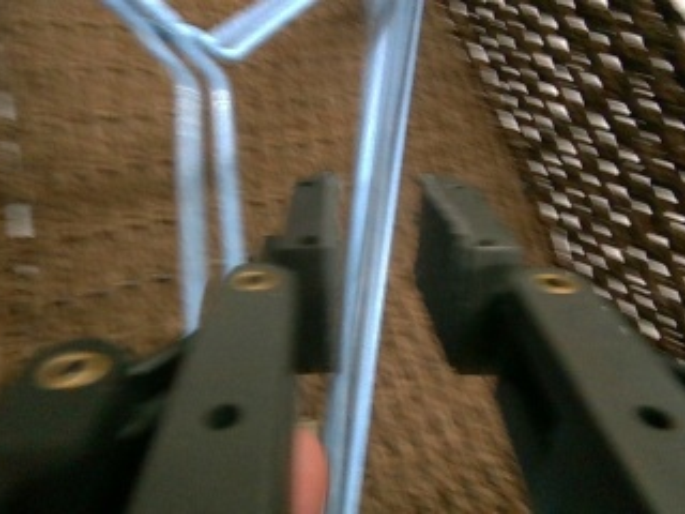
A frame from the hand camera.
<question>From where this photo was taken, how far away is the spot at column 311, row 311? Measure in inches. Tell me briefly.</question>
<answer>Estimated at 3.4 inches.</answer>
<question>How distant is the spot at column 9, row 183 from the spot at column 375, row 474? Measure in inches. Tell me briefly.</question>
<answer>approx 7.1 inches</answer>
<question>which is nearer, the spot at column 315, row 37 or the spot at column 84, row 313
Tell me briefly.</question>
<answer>The spot at column 84, row 313 is in front.</answer>
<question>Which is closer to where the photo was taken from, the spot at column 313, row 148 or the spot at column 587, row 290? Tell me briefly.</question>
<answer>Should be the spot at column 587, row 290.</answer>
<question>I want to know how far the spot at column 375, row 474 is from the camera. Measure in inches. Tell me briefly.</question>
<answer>Roughly 7.2 inches.</answer>
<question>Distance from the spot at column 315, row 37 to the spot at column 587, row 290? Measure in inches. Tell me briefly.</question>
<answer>Around 8.9 inches.</answer>
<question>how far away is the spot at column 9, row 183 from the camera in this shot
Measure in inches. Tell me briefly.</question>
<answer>The camera is 7.1 inches from the spot at column 9, row 183.</answer>
